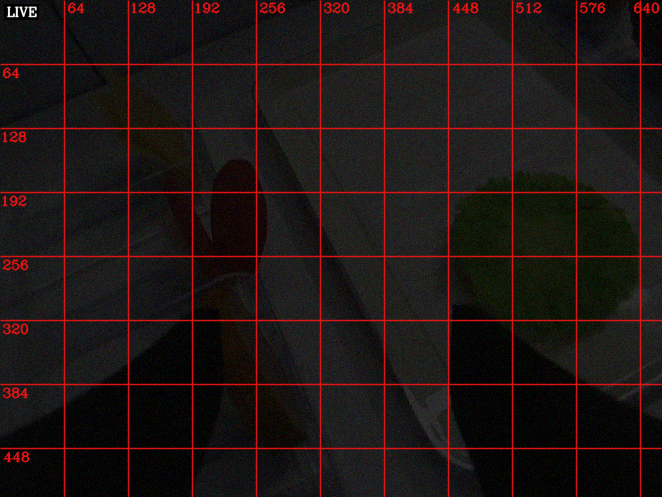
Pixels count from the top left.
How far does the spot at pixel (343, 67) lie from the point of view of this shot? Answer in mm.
Somewhere near 488 mm.
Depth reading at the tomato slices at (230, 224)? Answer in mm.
Around 351 mm.
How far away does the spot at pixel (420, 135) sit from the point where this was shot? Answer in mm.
Roughly 429 mm from the viewpoint.
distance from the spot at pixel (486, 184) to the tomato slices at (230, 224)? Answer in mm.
I'd say 183 mm.
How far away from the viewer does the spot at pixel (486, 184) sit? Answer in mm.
362 mm or so.
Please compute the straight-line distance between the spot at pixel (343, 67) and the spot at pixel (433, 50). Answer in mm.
Approximately 87 mm.
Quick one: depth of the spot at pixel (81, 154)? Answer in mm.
483 mm.
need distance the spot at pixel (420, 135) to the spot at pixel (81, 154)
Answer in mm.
317 mm
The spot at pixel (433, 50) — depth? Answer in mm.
I'd estimate 483 mm.
